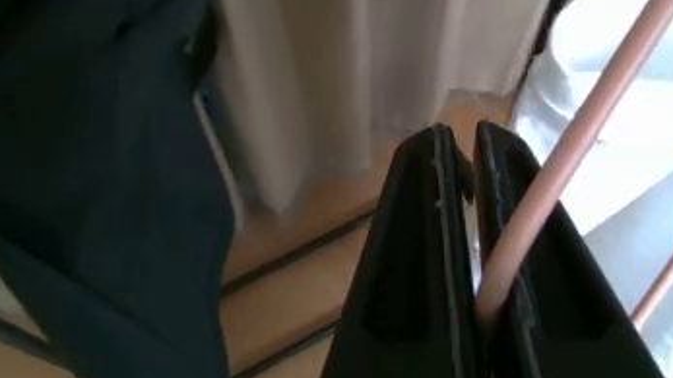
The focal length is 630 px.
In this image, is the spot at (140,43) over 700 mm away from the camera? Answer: No.
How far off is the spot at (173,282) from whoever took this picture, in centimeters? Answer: About 45.7 cm.
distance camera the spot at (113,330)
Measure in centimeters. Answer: Around 35.5 cm.
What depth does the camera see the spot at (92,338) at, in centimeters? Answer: 35.1 cm, roughly.
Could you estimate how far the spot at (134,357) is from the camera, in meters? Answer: It's roughly 0.378 m from the lens.
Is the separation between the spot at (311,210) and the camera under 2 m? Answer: Yes.
